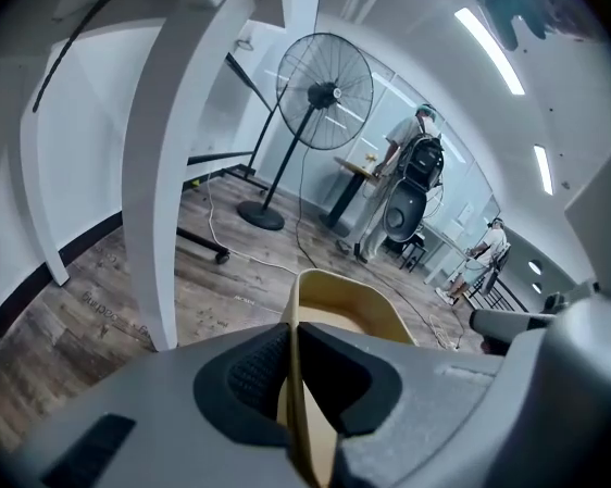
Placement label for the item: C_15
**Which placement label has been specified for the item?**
C_15

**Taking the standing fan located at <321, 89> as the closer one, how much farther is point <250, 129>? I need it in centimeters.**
96 centimetres.

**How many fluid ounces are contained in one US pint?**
16 US fluid ounces

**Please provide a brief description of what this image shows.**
A wide-angle view from a gripper shows its dark jaws at a yellowish, open-topped object, with a room beyond containing a large fan and two people wearing backpack-like gear.

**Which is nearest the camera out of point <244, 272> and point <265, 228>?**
Point <244, 272>.

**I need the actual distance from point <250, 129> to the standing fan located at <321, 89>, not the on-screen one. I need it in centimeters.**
134 centimetres.

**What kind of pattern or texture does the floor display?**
Wood-grain planks

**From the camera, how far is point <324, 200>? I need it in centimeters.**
254 centimetres.

